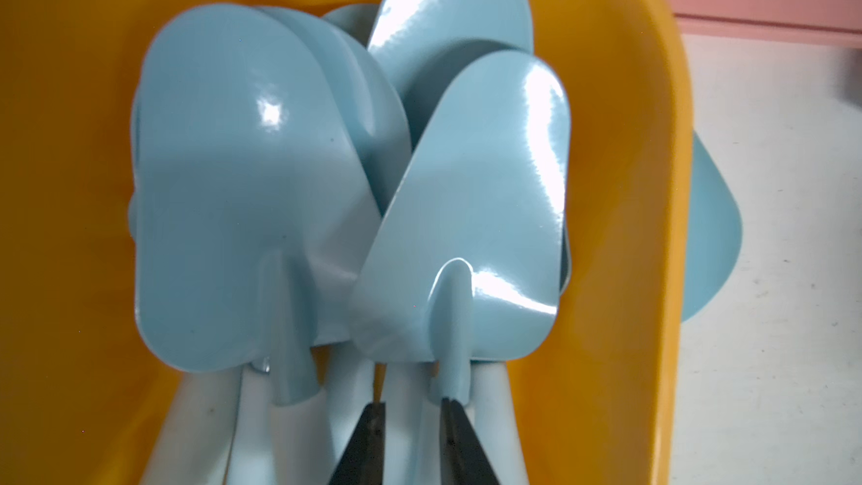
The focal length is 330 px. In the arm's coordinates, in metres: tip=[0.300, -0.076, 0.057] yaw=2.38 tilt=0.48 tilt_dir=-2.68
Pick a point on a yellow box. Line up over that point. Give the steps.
Yellow box: pixel (62, 391)
Where the gripper would land: (407, 392)
Offset right in the picture ≈ -0.092 m
Offset up in the picture ≈ 0.010 m
Picture right, in the arm's axes = (cos(yaw), sin(yaw)) = (cos(2.38), sin(2.38)) = (-0.724, 0.690)
Picture up, in the arm's axes = (-sin(yaw), cos(yaw)) = (-0.690, -0.724)
Move = offset right × picture right + offset up × picture up = -0.092 × (-0.724, 0.690) + 0.010 × (-0.690, -0.724) = (0.060, -0.071) m
Target = tip + move = (0.300, -0.076) + (0.060, -0.071) = (0.360, -0.147) m
Distance to move = √(0.060² + (-0.071)²) = 0.093 m
Lined up before the move (within 0.02 m)? 0.093 ≥ 0.02, so no
